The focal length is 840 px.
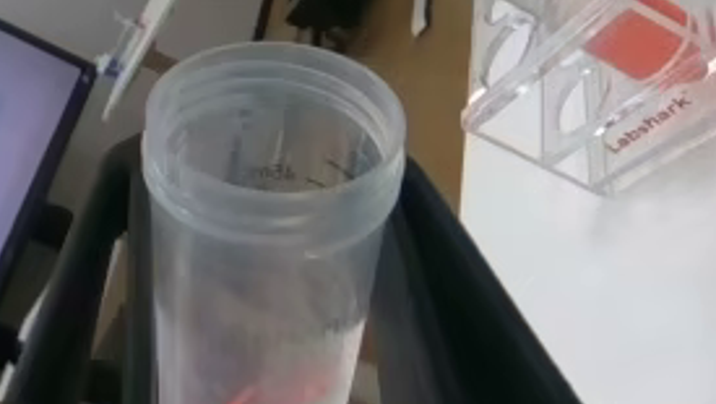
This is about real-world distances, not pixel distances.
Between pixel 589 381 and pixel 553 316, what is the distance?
0.04 m

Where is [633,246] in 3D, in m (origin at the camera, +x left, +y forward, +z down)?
(-0.104, 0.352, 0.017)

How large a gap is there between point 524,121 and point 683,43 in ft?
0.38

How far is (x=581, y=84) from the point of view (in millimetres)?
403

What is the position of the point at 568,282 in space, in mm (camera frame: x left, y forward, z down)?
(-85, 376, 34)

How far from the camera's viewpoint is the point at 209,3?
4.52 metres

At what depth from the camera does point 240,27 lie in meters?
4.57

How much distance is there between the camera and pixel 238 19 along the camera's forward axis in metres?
4.58

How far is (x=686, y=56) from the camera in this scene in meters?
0.33

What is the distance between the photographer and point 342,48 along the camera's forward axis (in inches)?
126.61

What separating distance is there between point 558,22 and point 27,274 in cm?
305.8

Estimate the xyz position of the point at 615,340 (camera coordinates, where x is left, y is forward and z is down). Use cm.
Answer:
(-9.3, 33.9, 5.2)

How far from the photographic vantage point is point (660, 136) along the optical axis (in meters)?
0.35

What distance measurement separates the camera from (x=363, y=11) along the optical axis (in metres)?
3.19

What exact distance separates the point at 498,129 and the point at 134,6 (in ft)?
12.43

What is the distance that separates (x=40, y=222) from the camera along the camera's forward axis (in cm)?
308.8
